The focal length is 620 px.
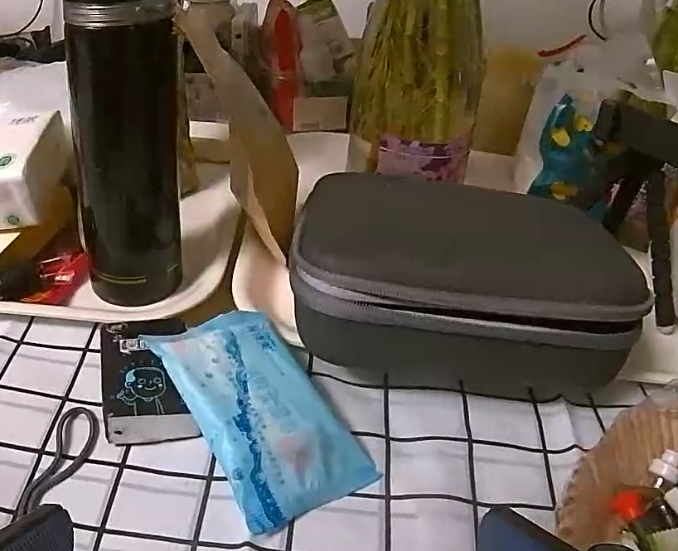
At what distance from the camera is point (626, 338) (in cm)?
32.2

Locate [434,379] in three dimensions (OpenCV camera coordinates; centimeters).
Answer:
(5.6, 5.9, 35.3)

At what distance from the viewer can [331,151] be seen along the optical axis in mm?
607

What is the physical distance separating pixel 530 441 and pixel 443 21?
0.315m

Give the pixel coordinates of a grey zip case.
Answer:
(462, 275)

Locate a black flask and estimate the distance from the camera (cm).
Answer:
[122,118], 33.0 cm

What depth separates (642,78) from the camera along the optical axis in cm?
46.5

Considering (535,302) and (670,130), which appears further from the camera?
(670,130)

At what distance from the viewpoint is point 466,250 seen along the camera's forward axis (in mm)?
349

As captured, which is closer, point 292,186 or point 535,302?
point 535,302

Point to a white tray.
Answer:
[155,304]

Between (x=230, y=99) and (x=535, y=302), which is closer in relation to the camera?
(x=535, y=302)

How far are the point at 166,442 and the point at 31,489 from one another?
7.8cm

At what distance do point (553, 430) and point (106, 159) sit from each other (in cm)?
30.9

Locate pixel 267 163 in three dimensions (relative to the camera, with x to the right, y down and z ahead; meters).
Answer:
(-0.049, -0.078, 0.427)

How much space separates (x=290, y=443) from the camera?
11.80 inches

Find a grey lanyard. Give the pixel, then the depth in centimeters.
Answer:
[60,461], 29.7 centimeters

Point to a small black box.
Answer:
[142, 387]

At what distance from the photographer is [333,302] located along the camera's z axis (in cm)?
32.0

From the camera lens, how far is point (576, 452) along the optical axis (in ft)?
1.108

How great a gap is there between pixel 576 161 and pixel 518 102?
0.194 meters

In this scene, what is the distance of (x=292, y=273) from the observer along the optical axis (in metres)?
0.339

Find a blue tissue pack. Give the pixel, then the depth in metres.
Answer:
(267,420), 0.304 metres
